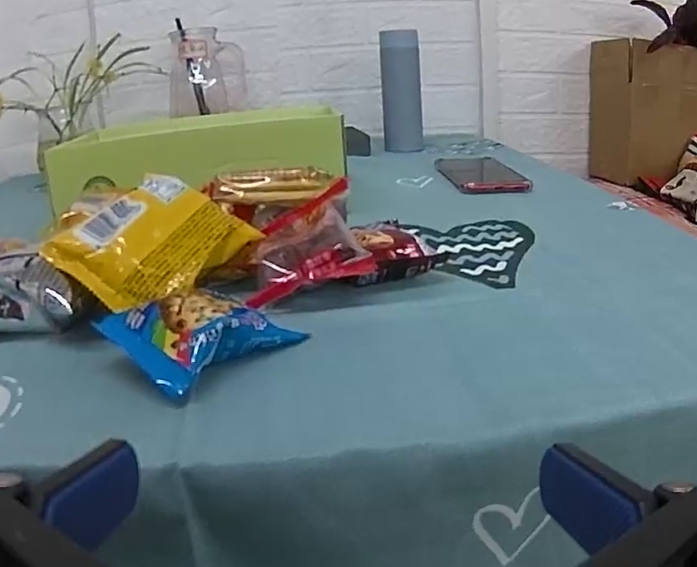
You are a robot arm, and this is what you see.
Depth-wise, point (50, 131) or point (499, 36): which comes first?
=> point (50, 131)
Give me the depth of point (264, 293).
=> ~14.4 inches
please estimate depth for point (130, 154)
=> ~20.9 inches
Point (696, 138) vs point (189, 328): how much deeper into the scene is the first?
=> ~25.2 inches
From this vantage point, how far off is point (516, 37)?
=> ~40.4 inches
